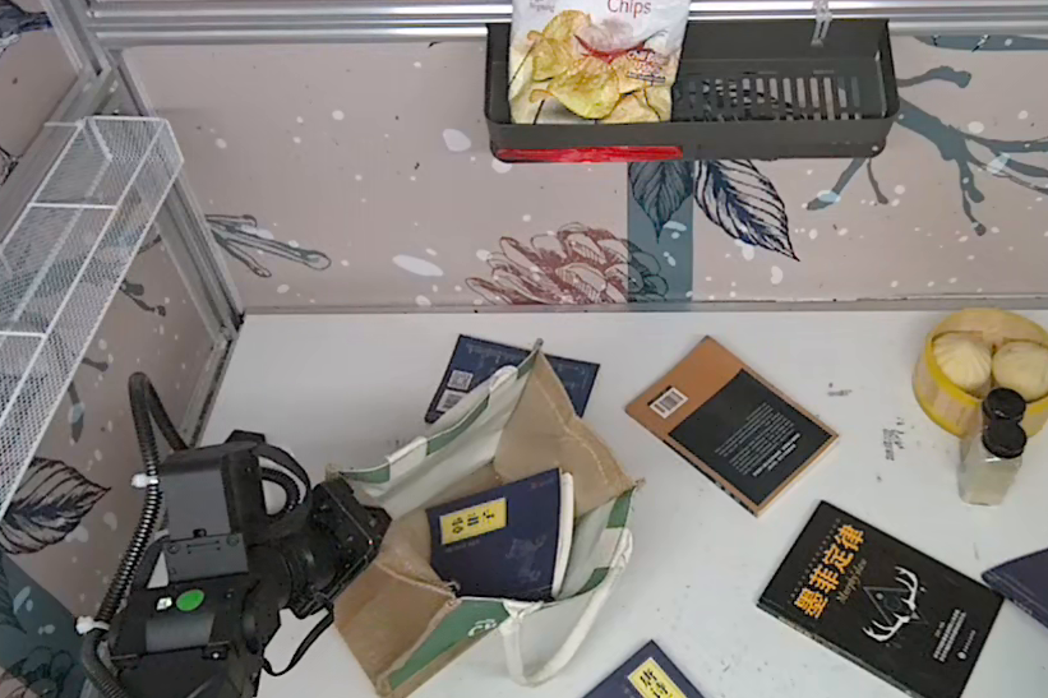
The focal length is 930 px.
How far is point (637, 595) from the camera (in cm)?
96.8
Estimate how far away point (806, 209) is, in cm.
117.6
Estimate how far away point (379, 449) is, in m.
0.784
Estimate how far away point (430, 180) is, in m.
1.135
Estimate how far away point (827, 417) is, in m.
1.118
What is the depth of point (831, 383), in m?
1.156
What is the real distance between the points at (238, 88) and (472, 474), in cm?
50.4
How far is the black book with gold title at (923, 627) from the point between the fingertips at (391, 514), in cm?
53.1
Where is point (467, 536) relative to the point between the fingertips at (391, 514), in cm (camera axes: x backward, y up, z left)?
-15.7, -4.4, -4.0
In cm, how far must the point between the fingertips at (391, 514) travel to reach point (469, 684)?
21.8
